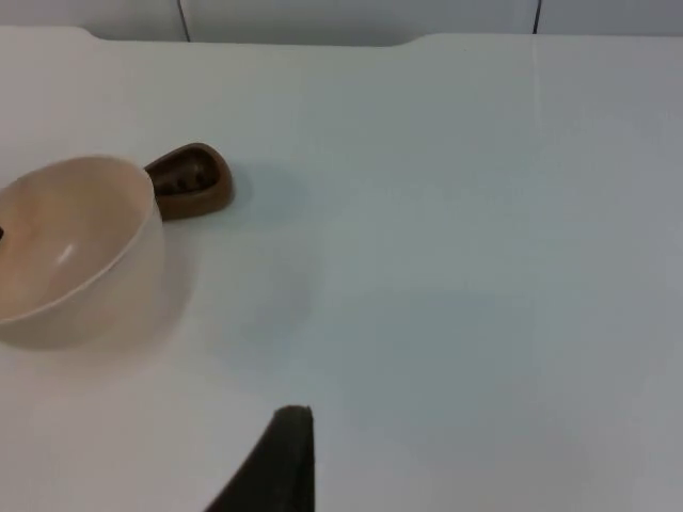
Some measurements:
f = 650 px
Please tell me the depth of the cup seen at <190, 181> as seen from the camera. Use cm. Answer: 56.2 centimeters
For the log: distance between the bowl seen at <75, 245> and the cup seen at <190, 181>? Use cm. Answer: 11.9 centimeters
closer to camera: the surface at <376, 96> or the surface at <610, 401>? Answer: The surface at <610, 401>
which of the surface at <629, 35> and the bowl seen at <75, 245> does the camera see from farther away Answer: The surface at <629, 35>
